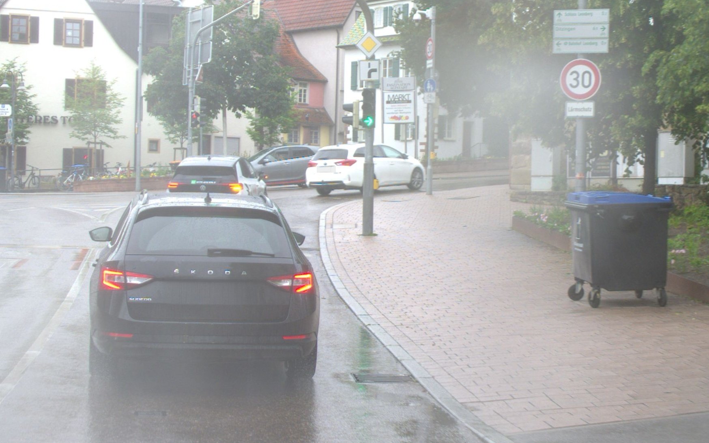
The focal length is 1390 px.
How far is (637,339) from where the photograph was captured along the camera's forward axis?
13.2 m

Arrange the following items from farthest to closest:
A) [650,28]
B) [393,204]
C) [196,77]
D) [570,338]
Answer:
[196,77]
[393,204]
[650,28]
[570,338]

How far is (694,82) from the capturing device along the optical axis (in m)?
17.9

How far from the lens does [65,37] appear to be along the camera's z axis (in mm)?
65952

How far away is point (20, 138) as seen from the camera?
54741 millimetres

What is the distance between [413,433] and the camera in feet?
29.3

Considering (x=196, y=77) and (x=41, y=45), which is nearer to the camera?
(x=196, y=77)

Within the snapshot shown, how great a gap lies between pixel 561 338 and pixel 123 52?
2187 inches

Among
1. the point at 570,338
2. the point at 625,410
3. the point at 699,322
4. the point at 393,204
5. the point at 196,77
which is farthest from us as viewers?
the point at 196,77

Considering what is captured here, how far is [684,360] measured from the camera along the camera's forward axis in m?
11.6

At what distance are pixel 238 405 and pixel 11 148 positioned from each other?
5806 cm

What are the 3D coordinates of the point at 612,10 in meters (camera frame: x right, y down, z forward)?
(4.48, -3.65, 24.19)

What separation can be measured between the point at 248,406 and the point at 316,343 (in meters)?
0.65

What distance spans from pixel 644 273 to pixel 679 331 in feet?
7.08

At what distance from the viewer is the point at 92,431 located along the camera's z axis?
9.06 m

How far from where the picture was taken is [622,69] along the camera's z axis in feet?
79.6

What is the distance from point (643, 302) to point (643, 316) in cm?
149

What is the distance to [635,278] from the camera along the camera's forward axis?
15.9 metres

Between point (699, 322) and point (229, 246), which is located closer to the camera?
point (229, 246)

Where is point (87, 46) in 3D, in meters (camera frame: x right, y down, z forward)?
(-12.79, -8.30, 66.32)

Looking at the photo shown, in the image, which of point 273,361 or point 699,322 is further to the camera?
point 699,322

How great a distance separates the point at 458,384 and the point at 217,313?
2.35 m

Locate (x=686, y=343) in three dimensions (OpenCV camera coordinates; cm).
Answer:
(302, 111, 1268)
